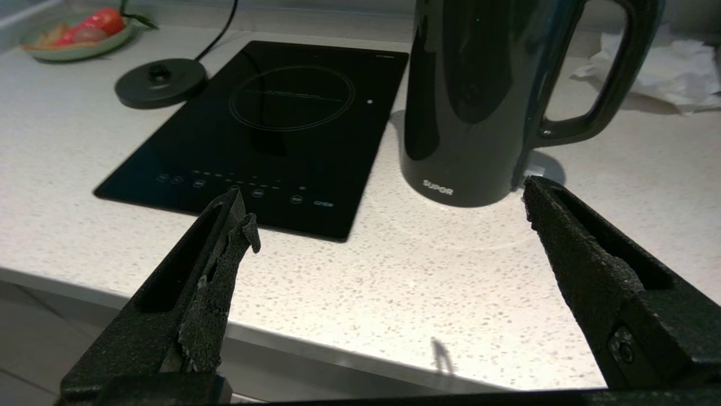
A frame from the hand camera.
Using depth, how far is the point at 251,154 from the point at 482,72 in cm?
28.9 cm
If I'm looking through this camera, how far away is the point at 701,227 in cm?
37.3 cm
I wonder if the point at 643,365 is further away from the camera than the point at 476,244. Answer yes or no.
No
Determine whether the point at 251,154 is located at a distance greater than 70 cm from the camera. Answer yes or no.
No
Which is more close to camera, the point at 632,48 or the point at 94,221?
The point at 632,48
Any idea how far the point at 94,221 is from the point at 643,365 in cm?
46.8 cm
